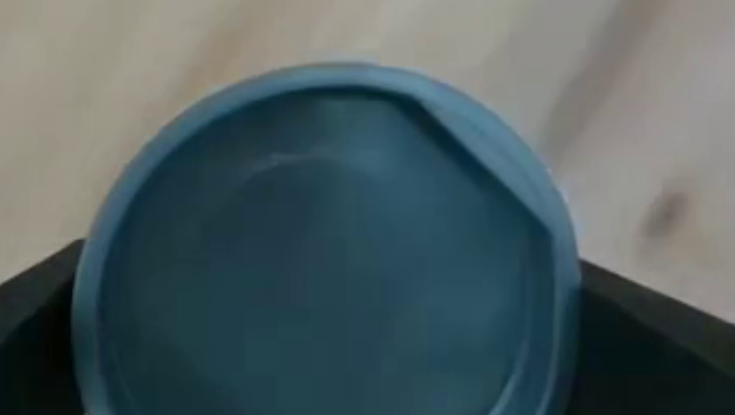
Depth reading at the spot at pixel (635, 362), in millimeters? A rough figure will do.
Answer:
about 84 mm
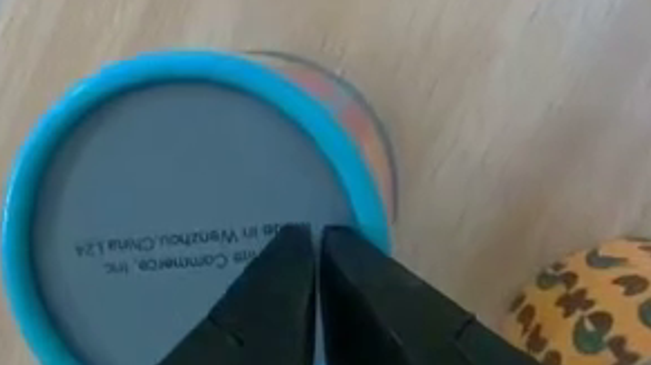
Depth reading at the spot at pixel (529, 186), in millimeters? A rough figure will do.
Answer:
about 161 mm
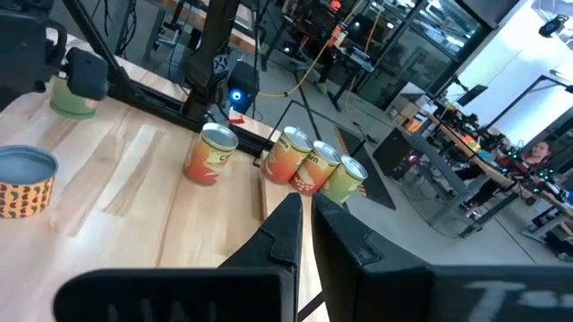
Depth reading at the spot at pixel (85, 184), in millimeters? A rough figure will do.
Answer:
about 412 mm
